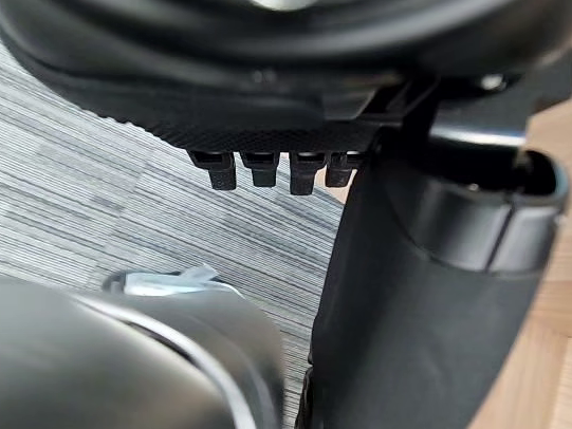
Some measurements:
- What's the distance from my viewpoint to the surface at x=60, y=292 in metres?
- 0.116 m.
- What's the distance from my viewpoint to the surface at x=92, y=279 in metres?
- 0.495 m.
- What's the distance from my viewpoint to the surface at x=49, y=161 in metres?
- 0.507 m.
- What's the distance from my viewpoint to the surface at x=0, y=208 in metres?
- 0.475 m.
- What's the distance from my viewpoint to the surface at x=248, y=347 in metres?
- 0.194 m.
